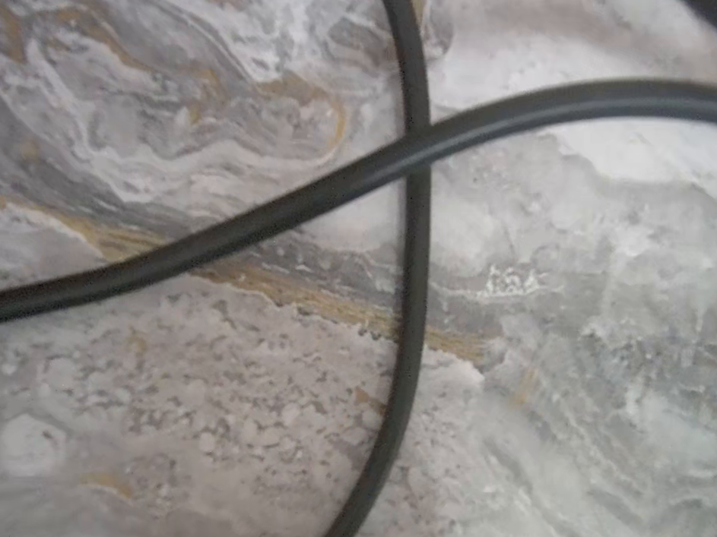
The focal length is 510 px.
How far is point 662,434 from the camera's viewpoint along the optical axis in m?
0.113

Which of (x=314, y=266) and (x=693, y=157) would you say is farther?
(x=693, y=157)

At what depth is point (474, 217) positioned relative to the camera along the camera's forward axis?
107mm

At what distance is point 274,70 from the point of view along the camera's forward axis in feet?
0.326

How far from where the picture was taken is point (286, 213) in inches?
3.78

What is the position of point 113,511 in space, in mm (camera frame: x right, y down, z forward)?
(-43, 41, 88)

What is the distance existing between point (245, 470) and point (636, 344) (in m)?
0.089

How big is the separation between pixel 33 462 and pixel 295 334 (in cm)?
4.9

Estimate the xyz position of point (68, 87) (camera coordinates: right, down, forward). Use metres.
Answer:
(-0.048, -0.027, 0.092)

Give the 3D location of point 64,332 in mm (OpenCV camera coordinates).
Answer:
(-50, 11, 88)

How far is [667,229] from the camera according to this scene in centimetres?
11.7

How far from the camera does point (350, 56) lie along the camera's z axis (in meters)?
0.103

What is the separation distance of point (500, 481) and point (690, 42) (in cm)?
10.2

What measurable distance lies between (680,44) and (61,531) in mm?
157

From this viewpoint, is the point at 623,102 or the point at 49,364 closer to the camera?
the point at 49,364

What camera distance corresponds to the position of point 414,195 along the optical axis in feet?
0.335

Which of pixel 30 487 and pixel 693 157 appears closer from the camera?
pixel 30 487

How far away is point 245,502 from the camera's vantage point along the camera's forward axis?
0.303 feet

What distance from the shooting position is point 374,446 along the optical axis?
98 millimetres

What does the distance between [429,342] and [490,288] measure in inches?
0.67

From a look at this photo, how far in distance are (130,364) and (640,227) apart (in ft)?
0.359
